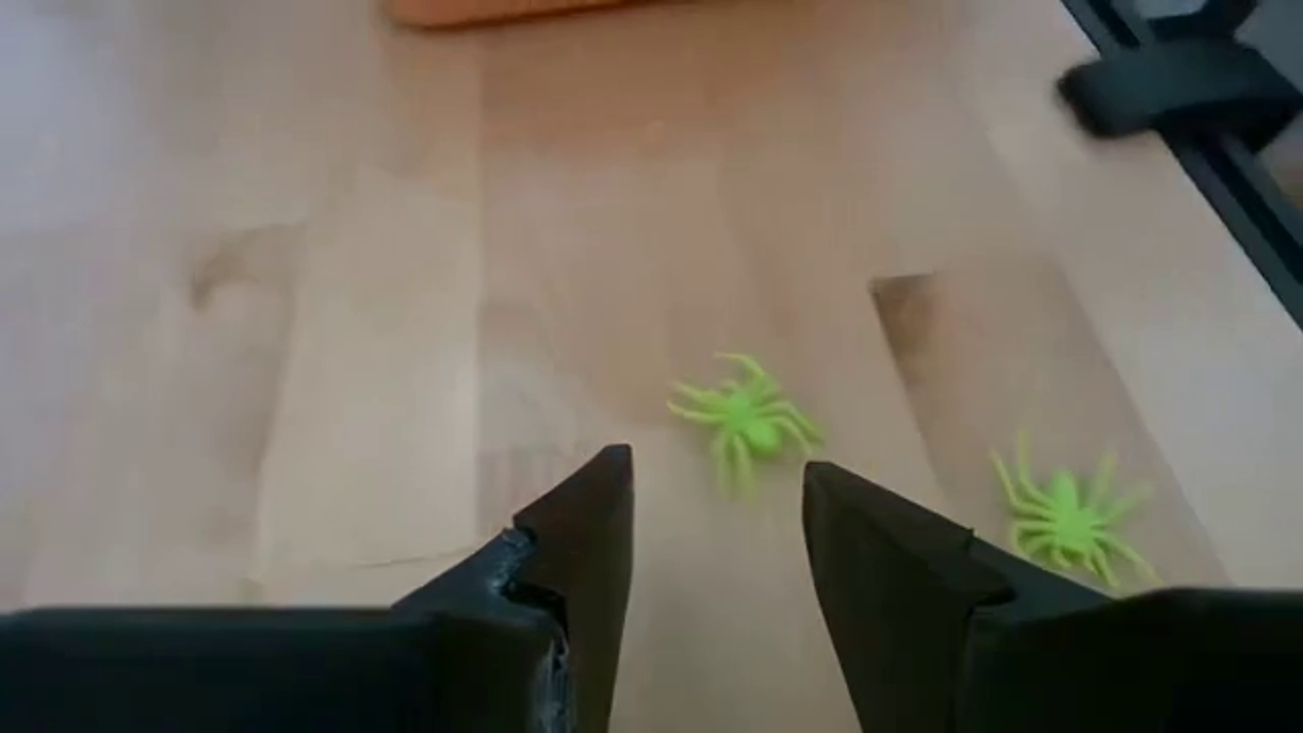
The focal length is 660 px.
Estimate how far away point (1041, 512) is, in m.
0.124
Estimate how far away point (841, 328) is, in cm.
14.8
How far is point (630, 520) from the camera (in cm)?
9.2
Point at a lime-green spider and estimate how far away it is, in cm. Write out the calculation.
Position in the image: (1061, 526)
Edges: (1013, 520), (1145, 494)
Apparent size = √((1145 - 1013)² + (520 - 494)²) = 135 px
Physical size ≈ 2.6 cm
Depth = focal length · physical size / apparent size = 660 · 2.6 / 135 = 12.7 cm
